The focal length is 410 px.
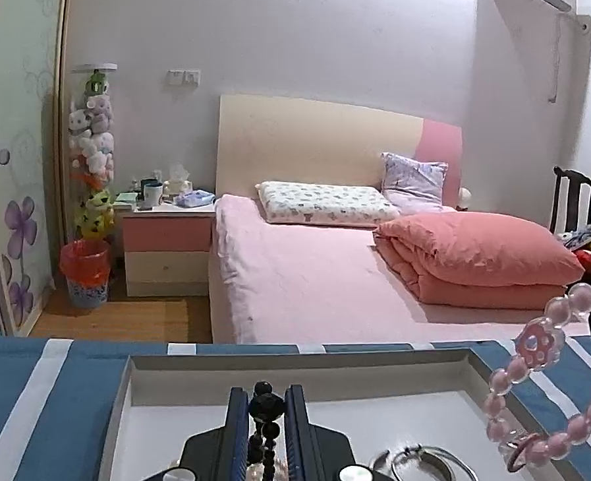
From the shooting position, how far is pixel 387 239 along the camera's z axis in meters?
1.611

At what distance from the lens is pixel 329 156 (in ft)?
7.246

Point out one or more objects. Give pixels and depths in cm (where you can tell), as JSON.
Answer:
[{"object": "shallow grey tray", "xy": [120, 430], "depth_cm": 24.3}, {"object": "black bead bracelet", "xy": [266, 455]}, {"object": "bedside cabinet", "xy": [166, 245], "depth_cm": 188.7}, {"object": "pink bead bracelet", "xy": [541, 390]}, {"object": "pink bed", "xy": [334, 272], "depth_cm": 139.4}]

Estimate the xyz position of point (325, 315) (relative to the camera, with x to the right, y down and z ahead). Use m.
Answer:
(0.083, 0.206, 1.111)

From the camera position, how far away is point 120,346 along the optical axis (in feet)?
1.198

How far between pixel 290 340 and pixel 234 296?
0.958 ft

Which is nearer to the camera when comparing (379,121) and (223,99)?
(223,99)

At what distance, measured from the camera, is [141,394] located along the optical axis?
29.4 centimetres

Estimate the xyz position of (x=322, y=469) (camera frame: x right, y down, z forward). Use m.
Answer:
(0.006, 0.048, 0.077)

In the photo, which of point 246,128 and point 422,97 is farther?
point 422,97

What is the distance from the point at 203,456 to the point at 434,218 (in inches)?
57.05

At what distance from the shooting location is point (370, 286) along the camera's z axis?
1.324 metres

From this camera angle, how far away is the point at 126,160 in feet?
6.689

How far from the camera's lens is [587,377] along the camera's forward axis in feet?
1.290

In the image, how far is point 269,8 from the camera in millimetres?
1965

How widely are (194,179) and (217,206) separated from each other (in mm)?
302

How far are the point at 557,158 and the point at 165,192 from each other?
2808mm

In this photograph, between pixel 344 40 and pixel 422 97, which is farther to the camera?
pixel 422 97
